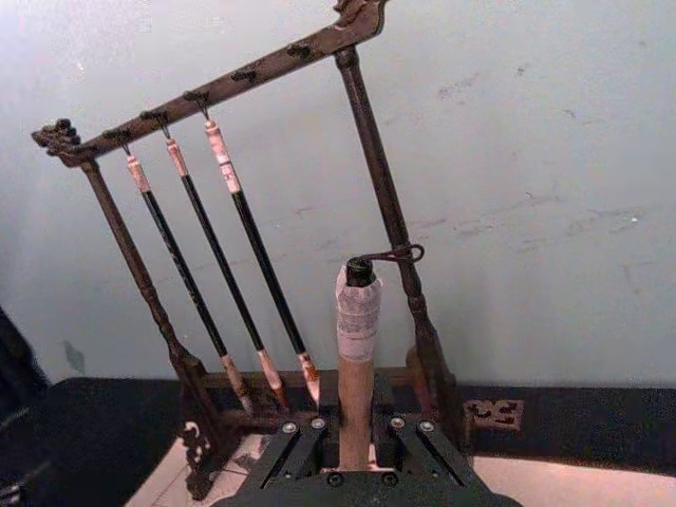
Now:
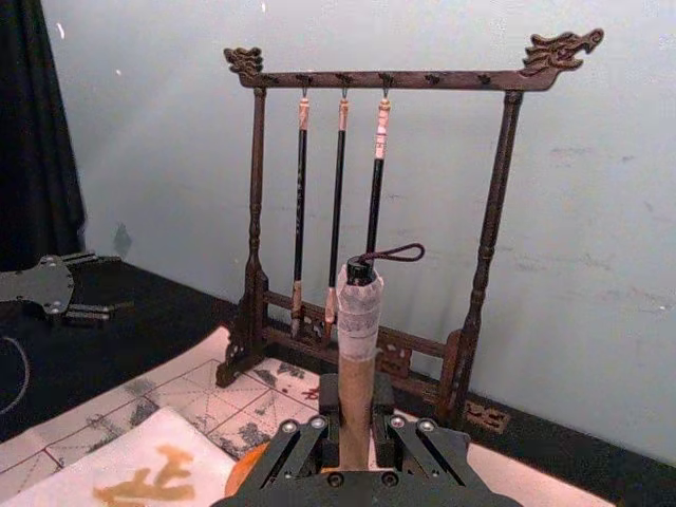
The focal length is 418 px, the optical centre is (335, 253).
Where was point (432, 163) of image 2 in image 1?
[322, 159]
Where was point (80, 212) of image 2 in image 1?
[23, 346]
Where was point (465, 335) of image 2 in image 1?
[422, 350]
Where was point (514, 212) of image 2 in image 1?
[430, 178]
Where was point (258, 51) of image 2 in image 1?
[65, 122]
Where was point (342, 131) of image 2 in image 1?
[186, 177]
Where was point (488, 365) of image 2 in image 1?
[479, 351]
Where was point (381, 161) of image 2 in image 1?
[239, 193]
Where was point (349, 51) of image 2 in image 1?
[183, 75]
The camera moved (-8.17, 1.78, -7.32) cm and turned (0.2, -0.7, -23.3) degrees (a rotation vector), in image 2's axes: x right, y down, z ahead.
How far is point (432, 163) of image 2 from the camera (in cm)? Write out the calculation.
Same point in image 1: (322, 159)
Lens distortion: small
With the camera's turn undone = (322, 159) rotated by (-0.2, 0.7, 23.3) degrees = (365, 164)
Shift in x = 365 − 432 = -67 px
Pixels from centre = 365 − 335 = 30 px
Depth = (focal length × move right − pixels from centre × move ahead) / shift = (418 × (-8.17) − 30 × (-7.32)) / (-67) = (-3415.06 − (-219.6)) / (-67) = -3195.46 / (-67) = 47.7 cm
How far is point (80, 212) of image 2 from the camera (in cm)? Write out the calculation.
Same point in image 1: (23, 346)
Lens distortion: small
With the camera's turn undone = (23, 346) rotated by (-0.2, 0.7, 23.3) degrees = (19, 218)
Shift in x = 19 − 80 = -61 px
Pixels from centre = 19 − 335 = -316 px
Depth = (focal length × move right − pixels from centre × move ahead) / shift = (418 × (-8.17) − (-316) × (-7.32)) / (-61) = (-3415.06 − 2313.12) / (-61) = -5728.18 / (-61) = 93.9 cm
